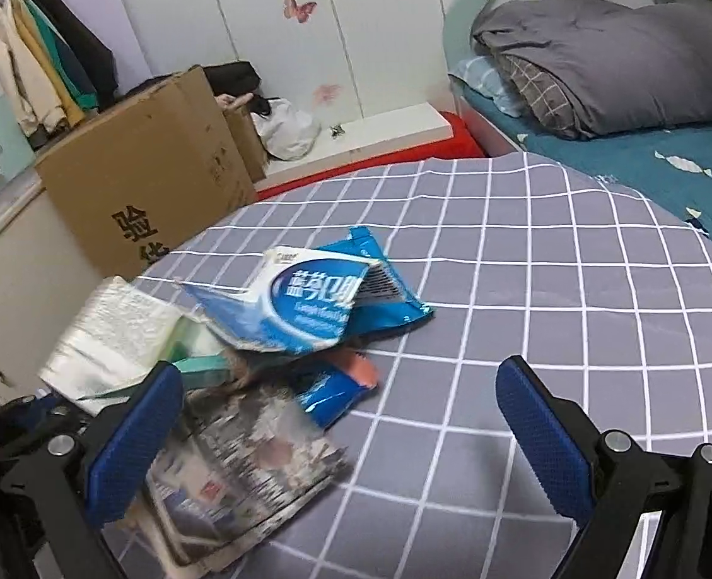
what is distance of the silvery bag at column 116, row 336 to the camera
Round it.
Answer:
16 centimetres
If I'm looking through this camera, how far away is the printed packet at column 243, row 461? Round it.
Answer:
15 centimetres
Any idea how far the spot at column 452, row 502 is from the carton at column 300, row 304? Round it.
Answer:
12 centimetres
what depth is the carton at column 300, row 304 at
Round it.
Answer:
20 centimetres
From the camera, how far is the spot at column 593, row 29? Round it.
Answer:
76 centimetres
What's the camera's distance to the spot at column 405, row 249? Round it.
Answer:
27 centimetres
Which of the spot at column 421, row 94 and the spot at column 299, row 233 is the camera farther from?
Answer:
The spot at column 421, row 94
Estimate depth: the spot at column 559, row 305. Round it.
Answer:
20 centimetres
